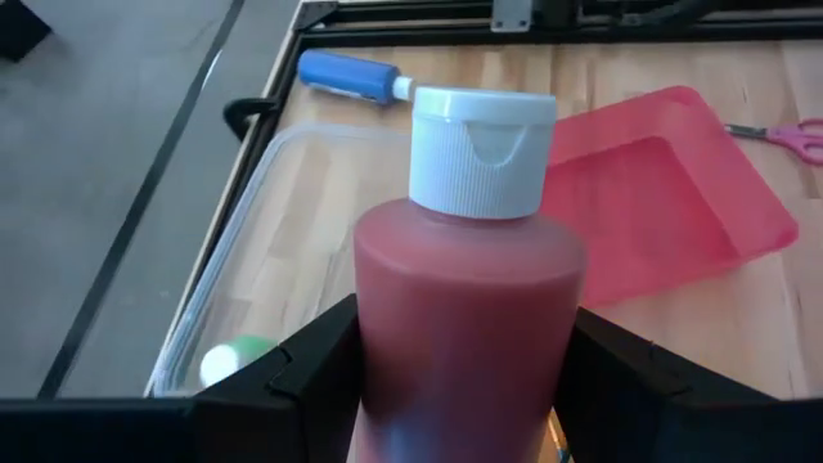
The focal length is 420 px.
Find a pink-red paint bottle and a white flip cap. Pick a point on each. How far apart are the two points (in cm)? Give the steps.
Pink-red paint bottle: pixel (470, 265), depth ≈ 7.2 cm
White flip cap: pixel (481, 129), depth ≈ 7.3 cm
Gap in the image plane ≈ 2.4 cm
Depth gap = 7.3 − 7.2 = 0.1 cm
Total distance = √(gap in the image plane² + depth gap²) = √(2.4² + 0.1²) = 2.4 cm
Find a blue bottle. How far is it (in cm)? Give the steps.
Position in the image: (355, 77)
Edges: (351, 97), (360, 59)
Span in the image = √((360 − 351)² + (97 − 59)²) = 39 px
True span ≈ 4.8 cm
Distance = focal length × true span ÷ span in the image = 420 × 4.8 ÷ 39 = 51.7 cm
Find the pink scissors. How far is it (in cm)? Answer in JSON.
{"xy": [790, 135], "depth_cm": 43.9}
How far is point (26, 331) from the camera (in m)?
1.531
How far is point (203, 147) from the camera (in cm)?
177.4
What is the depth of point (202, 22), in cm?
216.2
